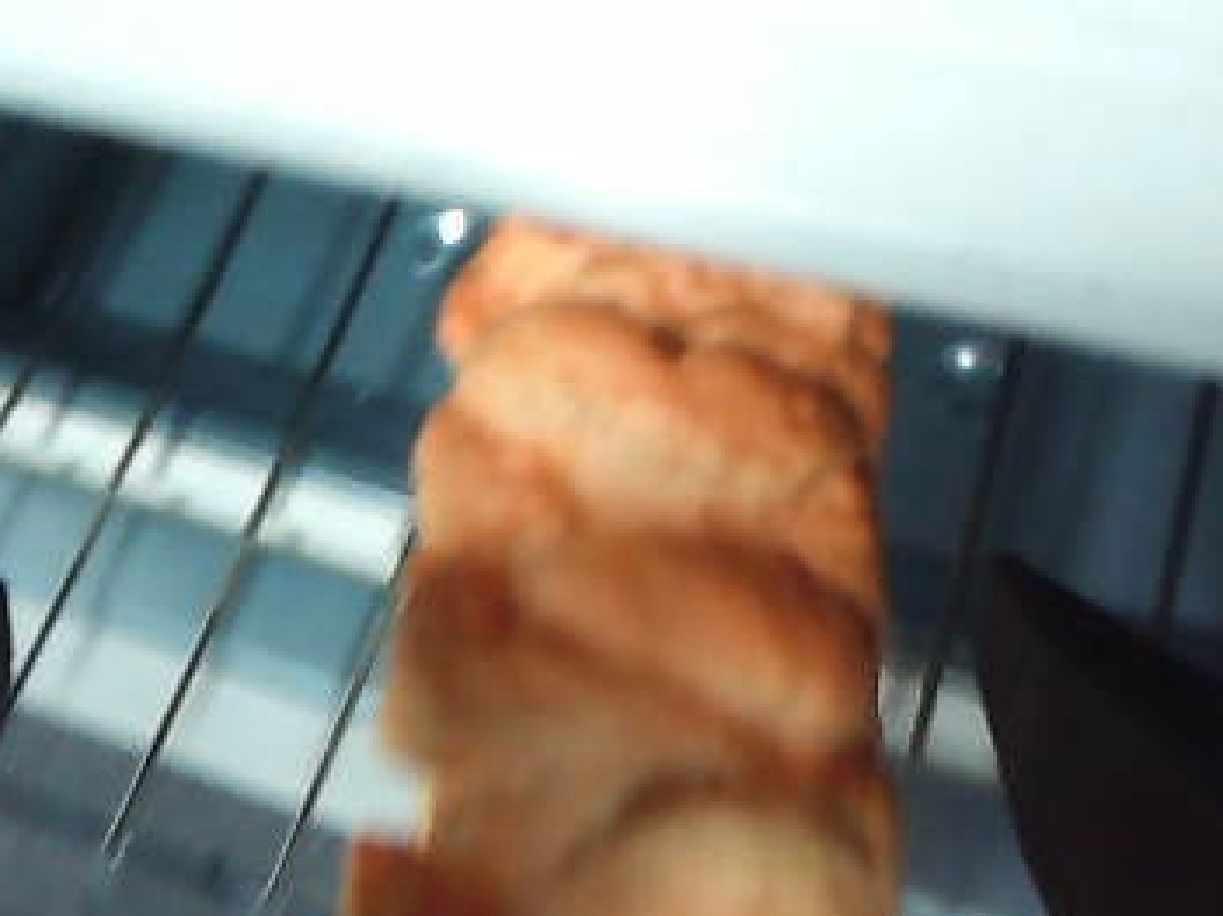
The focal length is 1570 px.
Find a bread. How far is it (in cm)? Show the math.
Position in the image: (642, 694)
Edges: (390, 637), (876, 709)
Size in the image = sqrt((876 - 390)^2 + (709 - 637)^2) = 491 px
Physical size ≈ 4.9 cm
Distance = focal length * physical size / size in the image = 1570 * 4.9 / 491 = 15.7 cm
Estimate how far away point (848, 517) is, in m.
0.160
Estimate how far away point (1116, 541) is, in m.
0.255
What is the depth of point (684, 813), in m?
0.143
